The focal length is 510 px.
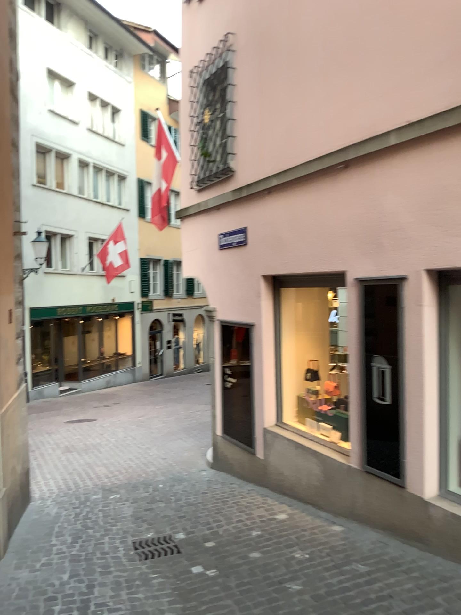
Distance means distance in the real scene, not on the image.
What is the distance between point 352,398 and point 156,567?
212cm

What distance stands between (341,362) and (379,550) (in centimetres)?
157

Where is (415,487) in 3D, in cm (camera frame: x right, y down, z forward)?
(143, 142, 398)

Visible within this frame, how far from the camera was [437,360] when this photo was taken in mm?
3857

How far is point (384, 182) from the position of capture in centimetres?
412

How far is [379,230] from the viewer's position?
418 centimetres

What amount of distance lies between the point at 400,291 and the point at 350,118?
62.9 inches

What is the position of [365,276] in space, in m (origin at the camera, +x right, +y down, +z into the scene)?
(1.14, -0.25, 4.36)

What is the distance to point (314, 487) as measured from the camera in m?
5.00

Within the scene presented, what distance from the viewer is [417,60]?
12.4 ft

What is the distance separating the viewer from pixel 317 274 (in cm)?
493

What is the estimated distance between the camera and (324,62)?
186 inches

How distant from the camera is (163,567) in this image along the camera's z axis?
3.97 meters

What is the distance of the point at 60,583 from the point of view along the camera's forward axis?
146 inches

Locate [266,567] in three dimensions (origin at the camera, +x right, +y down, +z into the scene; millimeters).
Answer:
(263, 1958, 3832)

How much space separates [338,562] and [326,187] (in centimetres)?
315
